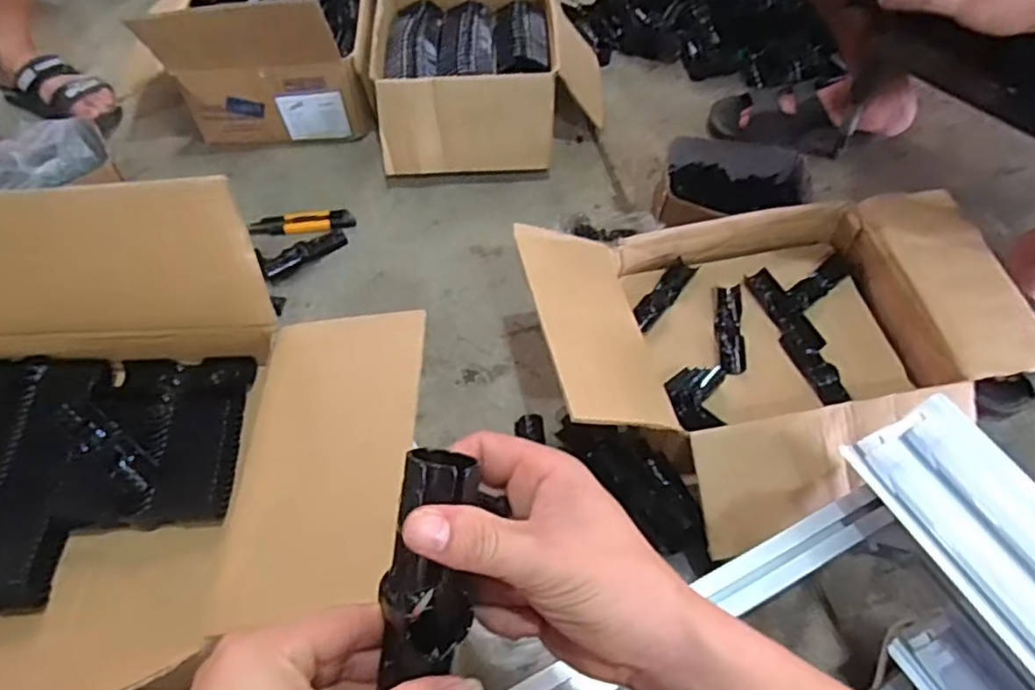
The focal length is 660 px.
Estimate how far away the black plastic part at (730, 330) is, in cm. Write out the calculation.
Edges: (725, 287), (731, 375)
Physical span ≈ 10.8 cm
Apparent span = √((731 - 725)² + (375 - 287)²) = 88 px
Depth = focal length · physical span / apparent span = 660 · 10.8 / 88 = 81.0 cm
